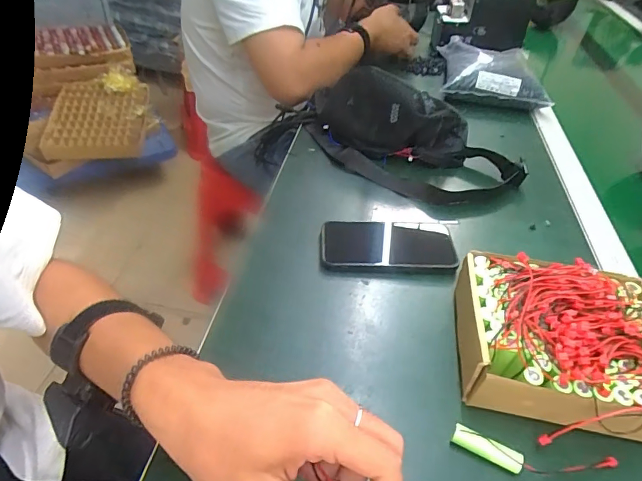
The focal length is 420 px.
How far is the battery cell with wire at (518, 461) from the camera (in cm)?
31.1
